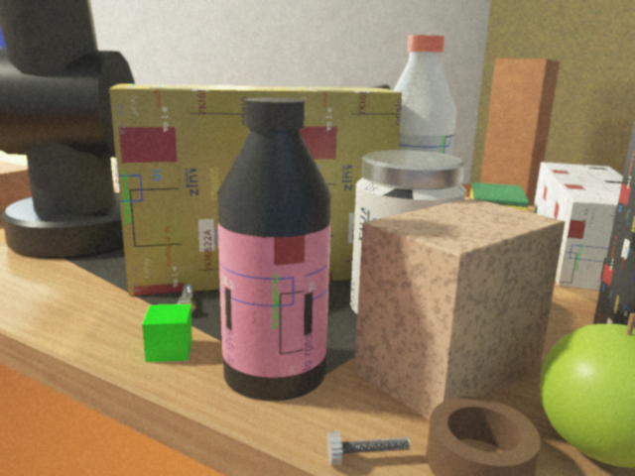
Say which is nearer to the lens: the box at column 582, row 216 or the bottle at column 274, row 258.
bottle
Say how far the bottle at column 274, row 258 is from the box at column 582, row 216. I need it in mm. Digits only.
291
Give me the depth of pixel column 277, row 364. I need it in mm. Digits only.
281
